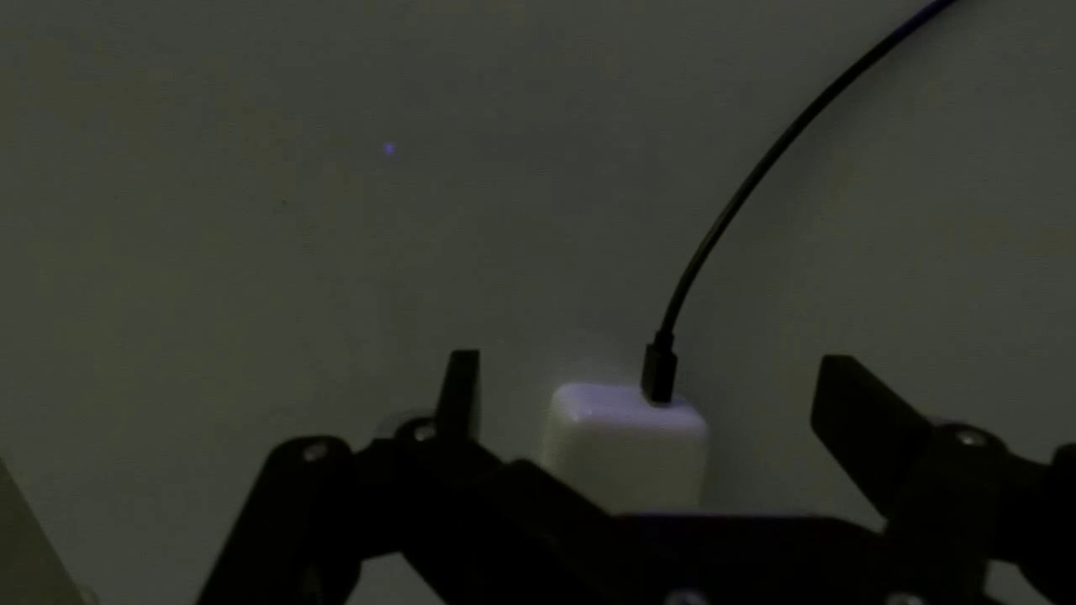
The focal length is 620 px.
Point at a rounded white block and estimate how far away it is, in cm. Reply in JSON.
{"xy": [626, 445], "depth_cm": 17.4}
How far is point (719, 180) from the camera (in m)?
0.187
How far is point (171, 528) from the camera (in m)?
0.192
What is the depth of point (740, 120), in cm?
18.3
